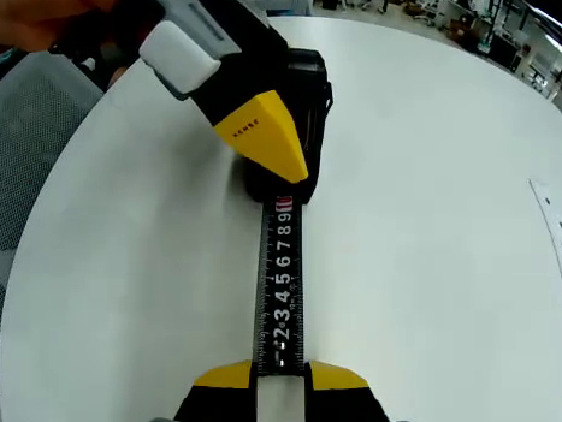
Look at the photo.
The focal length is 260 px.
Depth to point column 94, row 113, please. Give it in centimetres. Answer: 26.6 cm.
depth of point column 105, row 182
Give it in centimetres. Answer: 19.2 cm.
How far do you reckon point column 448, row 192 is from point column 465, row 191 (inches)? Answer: 0.8 in.
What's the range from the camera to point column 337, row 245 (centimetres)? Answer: 15.3 cm.
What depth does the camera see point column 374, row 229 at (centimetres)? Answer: 15.9 cm.
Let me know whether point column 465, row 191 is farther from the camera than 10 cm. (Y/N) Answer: Y.
